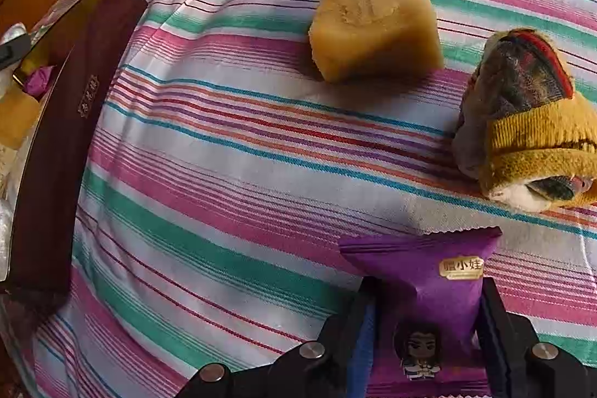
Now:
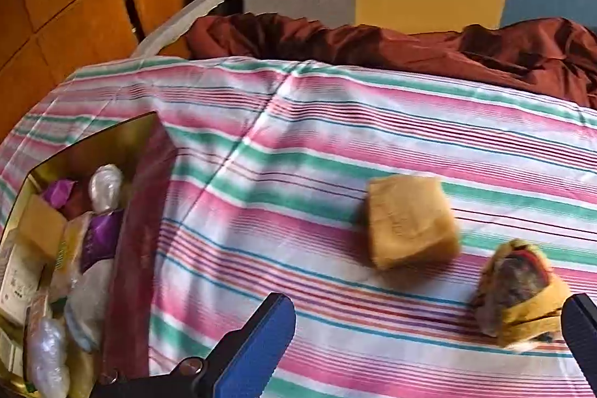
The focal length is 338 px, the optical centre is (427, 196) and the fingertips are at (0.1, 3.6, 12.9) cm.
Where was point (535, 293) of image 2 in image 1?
[545, 102]
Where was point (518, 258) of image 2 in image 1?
[518, 43]
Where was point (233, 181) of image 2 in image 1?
[190, 16]
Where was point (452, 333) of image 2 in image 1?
[416, 171]
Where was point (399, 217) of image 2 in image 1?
[353, 5]
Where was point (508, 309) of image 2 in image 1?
[499, 122]
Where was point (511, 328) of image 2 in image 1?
[501, 156]
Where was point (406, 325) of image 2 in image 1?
[351, 154]
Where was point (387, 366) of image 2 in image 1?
[315, 214]
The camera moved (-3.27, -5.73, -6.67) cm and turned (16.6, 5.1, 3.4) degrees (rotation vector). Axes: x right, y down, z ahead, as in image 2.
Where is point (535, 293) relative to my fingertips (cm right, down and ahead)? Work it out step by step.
In image 1: (545, 102)
Lens distortion: too large to triangulate
Estimated depth ≈ 18.0 cm
Right of the camera ≈ 6.2 cm
Down from the camera ≈ 5.6 cm
Offset = (right, down, depth) - fingertips = (6.2, 5.6, 18.0) - (0.1, 3.6, 12.9) = (6.1, 2.0, 5.1) cm
Between the fingers? no
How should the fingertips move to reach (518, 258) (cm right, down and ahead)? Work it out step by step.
In image 1: (518, 43)
Lens distortion: too large to triangulate
Estimated depth ≈ 18.5 cm
Right of the camera ≈ 5.2 cm
Down from the camera ≈ 3.5 cm
Offset = (right, down, depth) - fingertips = (5.2, 3.5, 18.5) - (0.1, 3.6, 12.9) = (5.1, -0.1, 5.6) cm
Between the fingers? no
